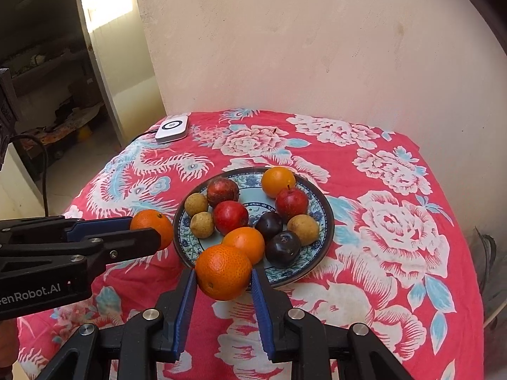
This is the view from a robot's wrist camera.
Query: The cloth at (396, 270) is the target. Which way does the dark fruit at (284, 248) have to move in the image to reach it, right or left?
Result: right
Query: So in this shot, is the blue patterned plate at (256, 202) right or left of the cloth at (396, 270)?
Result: left
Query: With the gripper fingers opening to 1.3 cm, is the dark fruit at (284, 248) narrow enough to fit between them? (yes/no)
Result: no
